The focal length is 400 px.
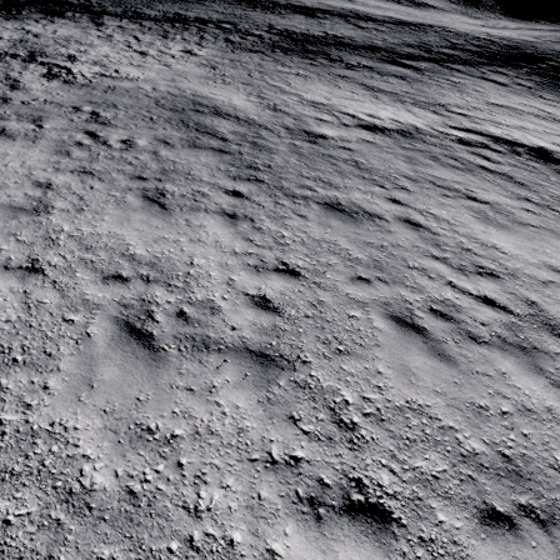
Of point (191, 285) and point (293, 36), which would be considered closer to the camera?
point (191, 285)

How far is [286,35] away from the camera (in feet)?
110

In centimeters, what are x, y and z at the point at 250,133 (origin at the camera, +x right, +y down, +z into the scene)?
(-100, -494, 1379)

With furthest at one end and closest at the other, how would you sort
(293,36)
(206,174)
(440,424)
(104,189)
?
1. (293,36)
2. (206,174)
3. (104,189)
4. (440,424)

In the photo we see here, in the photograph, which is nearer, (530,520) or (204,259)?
(530,520)

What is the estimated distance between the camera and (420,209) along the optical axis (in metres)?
10.3

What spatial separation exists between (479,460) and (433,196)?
8.20 m

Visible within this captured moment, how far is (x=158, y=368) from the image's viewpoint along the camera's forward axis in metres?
4.95

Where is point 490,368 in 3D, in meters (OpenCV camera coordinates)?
(3.06, 1.29, 5.78)

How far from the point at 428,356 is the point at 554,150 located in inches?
660

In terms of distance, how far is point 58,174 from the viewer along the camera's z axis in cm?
927

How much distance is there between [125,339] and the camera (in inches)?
208

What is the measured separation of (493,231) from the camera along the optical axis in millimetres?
9817

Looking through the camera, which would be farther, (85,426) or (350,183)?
(350,183)

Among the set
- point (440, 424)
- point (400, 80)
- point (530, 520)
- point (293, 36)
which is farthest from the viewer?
point (293, 36)

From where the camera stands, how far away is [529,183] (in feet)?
44.9

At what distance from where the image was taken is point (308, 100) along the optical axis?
1913 cm

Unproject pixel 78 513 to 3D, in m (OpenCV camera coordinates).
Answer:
(-1.81, 2.09, 3.48)

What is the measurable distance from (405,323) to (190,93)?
15.3 meters

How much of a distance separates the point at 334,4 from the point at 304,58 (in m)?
31.7

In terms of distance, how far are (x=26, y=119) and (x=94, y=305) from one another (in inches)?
386

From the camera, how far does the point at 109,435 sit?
13.5 feet

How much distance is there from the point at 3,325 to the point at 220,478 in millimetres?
3576
